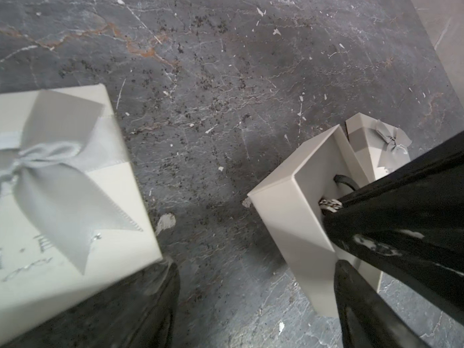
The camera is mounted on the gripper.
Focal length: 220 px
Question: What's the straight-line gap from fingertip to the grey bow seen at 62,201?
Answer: Around 77 mm

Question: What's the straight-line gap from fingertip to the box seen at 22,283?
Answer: Around 77 mm

